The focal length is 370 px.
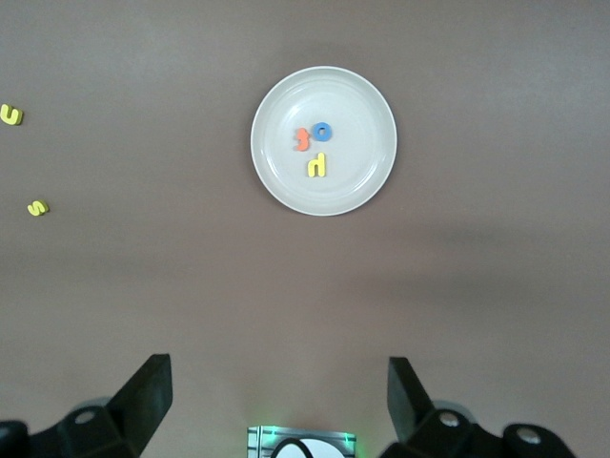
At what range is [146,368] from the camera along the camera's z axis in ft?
0.44

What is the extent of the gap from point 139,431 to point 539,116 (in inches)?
22.83

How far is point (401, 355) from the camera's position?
0.61 meters

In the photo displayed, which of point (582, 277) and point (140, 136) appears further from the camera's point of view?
point (582, 277)

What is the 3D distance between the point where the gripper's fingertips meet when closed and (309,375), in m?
0.50

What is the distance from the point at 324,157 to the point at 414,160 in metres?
0.13

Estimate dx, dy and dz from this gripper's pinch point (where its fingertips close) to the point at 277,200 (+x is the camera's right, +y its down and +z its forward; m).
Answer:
(-0.033, -0.103, 0.382)

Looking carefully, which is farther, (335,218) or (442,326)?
(442,326)

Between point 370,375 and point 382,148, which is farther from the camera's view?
point 370,375

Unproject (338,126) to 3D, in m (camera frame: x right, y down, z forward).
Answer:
(0.043, -0.144, 0.510)

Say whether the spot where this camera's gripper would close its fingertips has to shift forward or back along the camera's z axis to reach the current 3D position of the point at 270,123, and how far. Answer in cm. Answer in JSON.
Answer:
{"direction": "forward", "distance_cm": 34.1}

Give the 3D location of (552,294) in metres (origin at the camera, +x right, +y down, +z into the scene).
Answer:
(0.383, 0.100, 0.571)

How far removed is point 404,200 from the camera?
539 mm

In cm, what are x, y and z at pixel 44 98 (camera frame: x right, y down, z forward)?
(-37.1, -18.6, 51.5)

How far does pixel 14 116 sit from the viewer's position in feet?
1.68

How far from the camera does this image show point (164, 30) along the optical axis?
0.49 m

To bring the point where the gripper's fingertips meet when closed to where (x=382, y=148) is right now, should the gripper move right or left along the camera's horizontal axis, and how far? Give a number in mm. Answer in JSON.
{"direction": "right", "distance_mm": 115}

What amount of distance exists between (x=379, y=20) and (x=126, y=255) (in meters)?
0.50

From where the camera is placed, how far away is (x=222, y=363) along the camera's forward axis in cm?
62.6

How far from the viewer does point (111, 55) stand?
498mm

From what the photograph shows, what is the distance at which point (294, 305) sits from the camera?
59.1cm

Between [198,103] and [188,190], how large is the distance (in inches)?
4.91

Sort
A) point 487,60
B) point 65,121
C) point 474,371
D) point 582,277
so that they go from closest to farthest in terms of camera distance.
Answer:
point 487,60 < point 65,121 < point 582,277 < point 474,371

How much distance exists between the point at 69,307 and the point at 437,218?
1.990ft

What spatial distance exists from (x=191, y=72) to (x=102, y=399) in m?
0.58

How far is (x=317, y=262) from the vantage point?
570 mm

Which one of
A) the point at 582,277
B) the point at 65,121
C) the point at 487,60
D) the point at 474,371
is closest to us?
the point at 487,60
